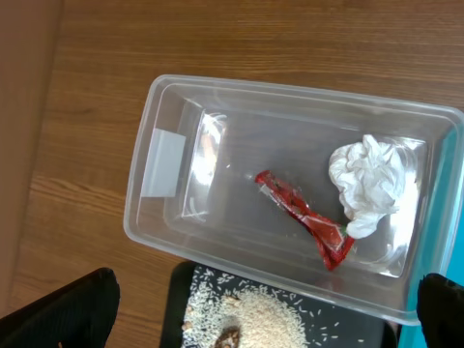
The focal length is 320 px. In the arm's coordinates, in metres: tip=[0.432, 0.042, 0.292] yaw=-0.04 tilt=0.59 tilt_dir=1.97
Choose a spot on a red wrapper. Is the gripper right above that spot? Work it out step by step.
Red wrapper: at (333, 242)
Where the gripper would land: (334, 222)
Error right in the picture ≈ -0.001 m
Error up in the picture ≈ -0.023 m
Picture right, in the arm's axes = (cos(yaw), sin(yaw)) = (cos(-0.04), sin(-0.04)) = (0.999, -0.040)
Picture up, in the arm's axes = (-sin(yaw), cos(yaw)) = (0.040, 0.999)
Move = error right × picture right + error up × picture up = -0.001 × (0.999, -0.040) + (-0.023) × (0.040, 0.999) = (-0.002, -0.023) m
Target = tip + move = (0.432, 0.042) + (-0.002, -0.023) = (0.430, 0.019) m
Distance to move = √((-0.002)² + (-0.023)²) = 0.023 m
Lined up (within 0.02 m)? 0.023 ≥ 0.02, so no
